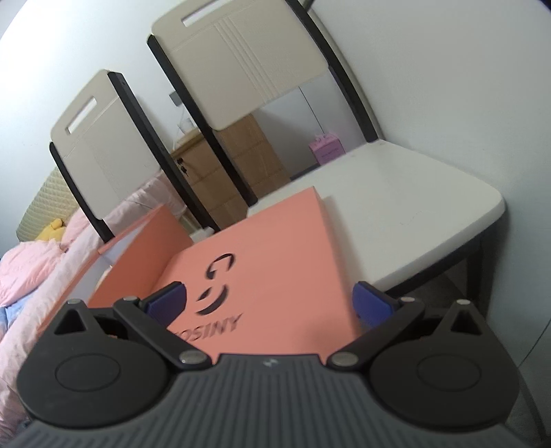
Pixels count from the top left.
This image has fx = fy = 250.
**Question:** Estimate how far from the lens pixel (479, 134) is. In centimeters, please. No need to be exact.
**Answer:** 20cm

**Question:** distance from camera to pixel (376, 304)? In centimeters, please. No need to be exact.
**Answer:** 10cm

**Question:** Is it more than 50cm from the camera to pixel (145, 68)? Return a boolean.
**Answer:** true

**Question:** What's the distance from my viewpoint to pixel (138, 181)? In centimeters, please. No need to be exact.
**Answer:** 59cm

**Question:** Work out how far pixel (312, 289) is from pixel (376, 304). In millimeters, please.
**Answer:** 105mm

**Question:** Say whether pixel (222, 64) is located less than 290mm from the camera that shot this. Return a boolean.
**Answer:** false

